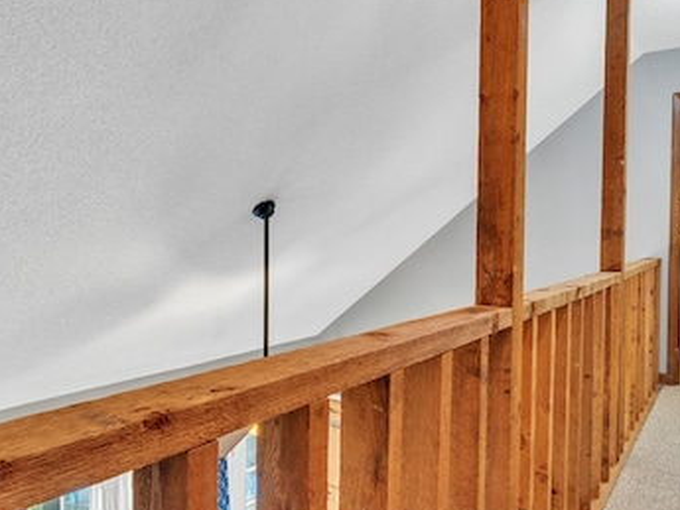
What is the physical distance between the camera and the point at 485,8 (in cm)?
131

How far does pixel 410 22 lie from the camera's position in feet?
7.22

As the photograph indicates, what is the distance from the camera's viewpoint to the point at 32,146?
1636mm

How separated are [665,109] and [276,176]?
2.91 meters

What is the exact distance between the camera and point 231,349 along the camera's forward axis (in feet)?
14.6

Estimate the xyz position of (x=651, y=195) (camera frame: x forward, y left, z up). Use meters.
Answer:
(4.09, -2.06, 0.40)

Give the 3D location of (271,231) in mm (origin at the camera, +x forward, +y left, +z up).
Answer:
(2962, 349, 121)

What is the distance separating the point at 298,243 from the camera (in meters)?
3.33

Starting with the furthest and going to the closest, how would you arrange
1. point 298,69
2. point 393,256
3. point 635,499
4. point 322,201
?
point 393,256 → point 322,201 → point 635,499 → point 298,69

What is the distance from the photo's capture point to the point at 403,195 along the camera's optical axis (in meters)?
3.68

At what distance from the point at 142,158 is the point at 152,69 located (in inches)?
15.6

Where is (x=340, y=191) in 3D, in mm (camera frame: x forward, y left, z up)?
(3057, 7, 326)

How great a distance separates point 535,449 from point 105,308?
6.64ft

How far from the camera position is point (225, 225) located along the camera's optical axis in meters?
2.69

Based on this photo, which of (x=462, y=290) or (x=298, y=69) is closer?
(x=298, y=69)

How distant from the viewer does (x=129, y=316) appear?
3046mm

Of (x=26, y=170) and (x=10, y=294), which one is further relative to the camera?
(x=10, y=294)

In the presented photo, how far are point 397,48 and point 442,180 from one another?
1.68 m

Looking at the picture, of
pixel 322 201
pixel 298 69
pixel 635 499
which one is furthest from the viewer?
pixel 322 201

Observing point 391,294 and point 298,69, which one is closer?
point 298,69

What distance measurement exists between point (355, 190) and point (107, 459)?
8.92 feet

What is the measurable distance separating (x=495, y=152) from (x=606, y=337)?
4.89ft

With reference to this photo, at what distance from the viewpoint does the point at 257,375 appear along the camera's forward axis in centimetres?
68
